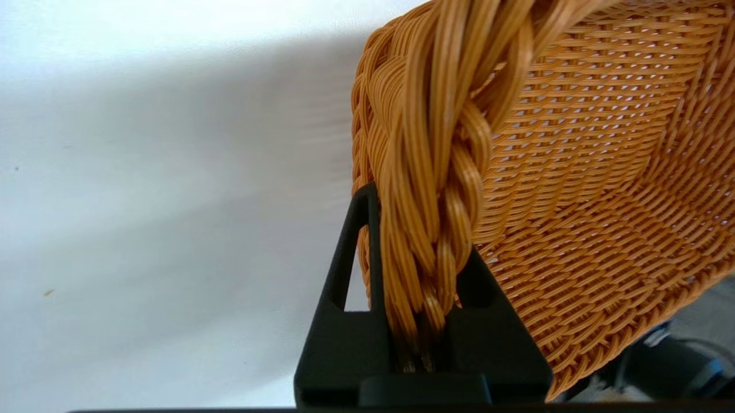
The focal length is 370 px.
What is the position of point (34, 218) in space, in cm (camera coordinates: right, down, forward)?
(-13.5, 0.3, 14.7)

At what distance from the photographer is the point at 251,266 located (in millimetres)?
200

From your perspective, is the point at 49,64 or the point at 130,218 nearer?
the point at 49,64

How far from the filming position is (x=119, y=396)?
18.9cm

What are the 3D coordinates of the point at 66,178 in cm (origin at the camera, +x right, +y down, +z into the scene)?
(-12.3, -1.3, 14.7)

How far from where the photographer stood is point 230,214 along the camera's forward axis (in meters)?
0.185

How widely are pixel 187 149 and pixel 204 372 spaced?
0.420 feet

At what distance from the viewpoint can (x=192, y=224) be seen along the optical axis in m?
0.177

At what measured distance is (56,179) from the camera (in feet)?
0.477

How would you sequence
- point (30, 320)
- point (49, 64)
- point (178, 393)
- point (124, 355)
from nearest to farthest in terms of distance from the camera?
1. point (49, 64)
2. point (30, 320)
3. point (124, 355)
4. point (178, 393)

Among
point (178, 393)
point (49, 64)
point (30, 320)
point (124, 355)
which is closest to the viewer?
point (49, 64)

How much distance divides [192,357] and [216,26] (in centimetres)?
16.8

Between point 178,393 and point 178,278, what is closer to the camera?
point 178,278

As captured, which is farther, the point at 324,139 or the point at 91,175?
the point at 324,139

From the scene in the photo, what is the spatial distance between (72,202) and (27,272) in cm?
3.4

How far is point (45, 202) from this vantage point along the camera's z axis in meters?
0.147

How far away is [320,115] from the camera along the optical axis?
0.189 m

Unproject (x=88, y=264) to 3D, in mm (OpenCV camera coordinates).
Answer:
(-125, 23, 161)

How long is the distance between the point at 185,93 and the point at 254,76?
0.099 ft

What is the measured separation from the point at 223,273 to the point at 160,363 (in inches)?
2.33

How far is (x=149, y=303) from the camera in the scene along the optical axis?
0.593 ft

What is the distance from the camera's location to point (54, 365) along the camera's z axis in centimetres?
16.9

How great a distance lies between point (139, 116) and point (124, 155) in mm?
18
